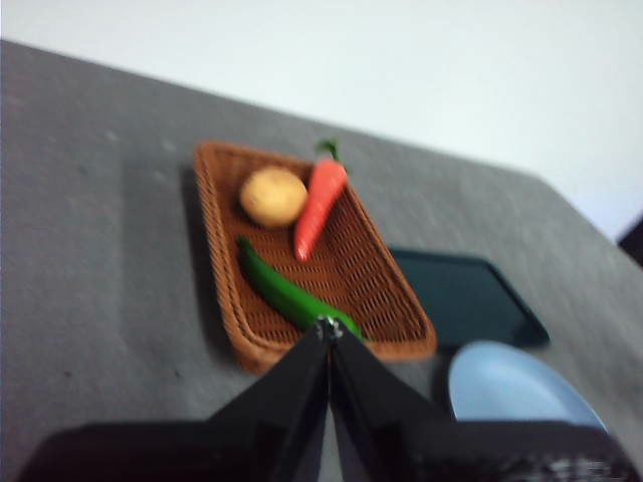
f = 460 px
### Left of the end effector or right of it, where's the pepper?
left

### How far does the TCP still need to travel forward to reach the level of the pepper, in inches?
10.1

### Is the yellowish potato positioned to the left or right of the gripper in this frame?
left

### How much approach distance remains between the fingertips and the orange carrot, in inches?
15.1

